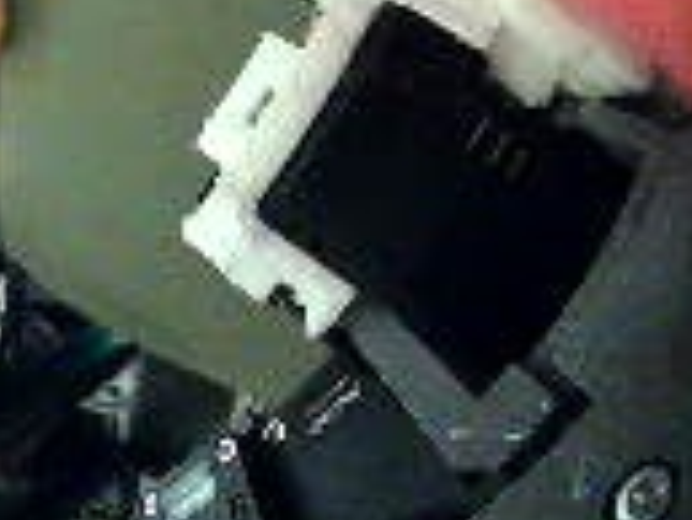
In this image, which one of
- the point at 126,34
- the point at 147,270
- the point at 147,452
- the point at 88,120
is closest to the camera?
the point at 126,34

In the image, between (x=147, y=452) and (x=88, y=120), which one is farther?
(x=147, y=452)

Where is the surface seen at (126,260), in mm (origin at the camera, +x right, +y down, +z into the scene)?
(-149, 8, 263)

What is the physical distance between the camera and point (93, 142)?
229 mm

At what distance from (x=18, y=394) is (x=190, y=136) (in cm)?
27.3

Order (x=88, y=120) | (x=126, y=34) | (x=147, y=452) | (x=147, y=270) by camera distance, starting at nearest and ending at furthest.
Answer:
1. (x=126, y=34)
2. (x=88, y=120)
3. (x=147, y=270)
4. (x=147, y=452)

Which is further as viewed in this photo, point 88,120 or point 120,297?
point 120,297

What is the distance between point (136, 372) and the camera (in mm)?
447

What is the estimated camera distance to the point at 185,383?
44.0 cm

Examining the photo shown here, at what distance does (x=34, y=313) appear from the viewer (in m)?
0.45

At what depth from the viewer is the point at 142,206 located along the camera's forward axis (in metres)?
0.24

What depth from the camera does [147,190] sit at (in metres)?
0.24

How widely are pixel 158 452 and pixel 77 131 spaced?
455 millimetres

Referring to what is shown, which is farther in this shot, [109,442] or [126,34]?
[109,442]

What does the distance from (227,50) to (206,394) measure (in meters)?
0.37

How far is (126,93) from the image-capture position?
210 mm

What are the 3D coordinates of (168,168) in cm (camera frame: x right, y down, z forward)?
(-10.5, -5.2, 22.7)

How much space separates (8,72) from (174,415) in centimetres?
42.6

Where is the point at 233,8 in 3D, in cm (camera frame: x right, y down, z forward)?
(-5.1, -13.1, 18.2)

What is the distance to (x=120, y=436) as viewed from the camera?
1.689 ft

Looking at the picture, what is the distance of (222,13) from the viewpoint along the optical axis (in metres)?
0.18

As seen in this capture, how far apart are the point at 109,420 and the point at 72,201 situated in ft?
1.27

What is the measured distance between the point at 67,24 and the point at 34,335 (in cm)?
46.7
